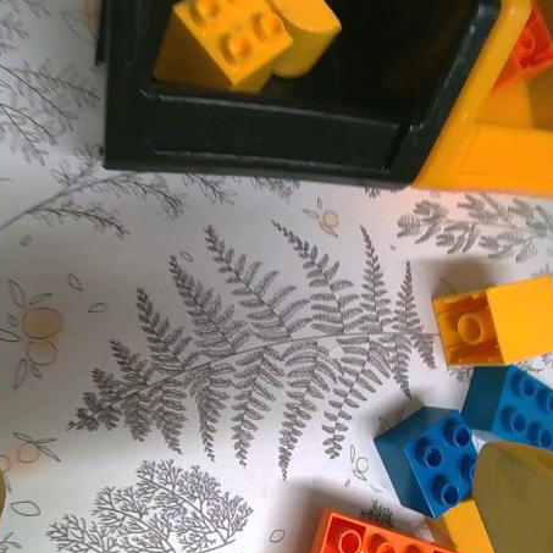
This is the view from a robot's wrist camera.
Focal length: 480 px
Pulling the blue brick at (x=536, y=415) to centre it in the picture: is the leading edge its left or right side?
left

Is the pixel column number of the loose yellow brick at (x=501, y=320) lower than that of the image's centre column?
no

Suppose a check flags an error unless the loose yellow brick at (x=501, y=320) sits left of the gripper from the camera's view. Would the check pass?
no

